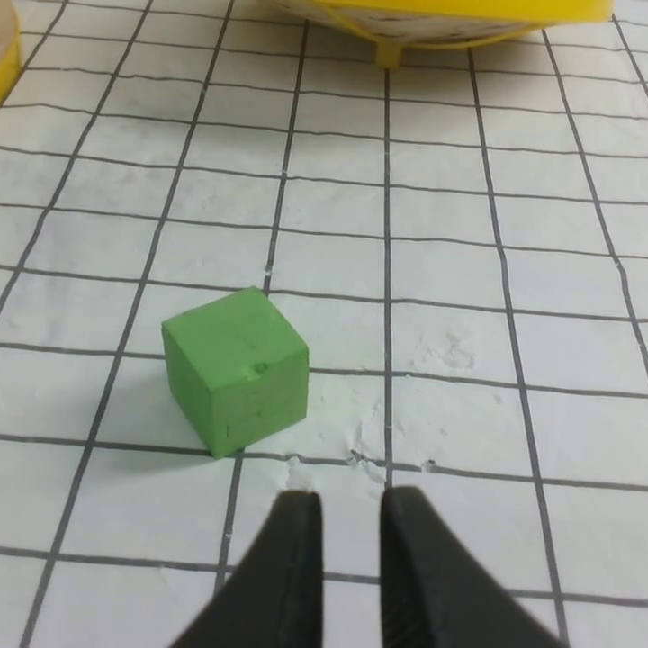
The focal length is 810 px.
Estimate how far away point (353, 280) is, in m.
0.325
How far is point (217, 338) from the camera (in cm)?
24.8
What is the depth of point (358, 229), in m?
0.350
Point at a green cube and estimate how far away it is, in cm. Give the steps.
Location: (236, 367)
Edge pixels: (207, 303), (271, 434)
Span in the image = sqrt((271 - 207)^2 + (434 - 303)^2) = 146 px
Real span ≈ 4.7 cm
Distance from the camera = focal length * real span / span in the image = 810 * 4.7 / 146 = 26.1 cm
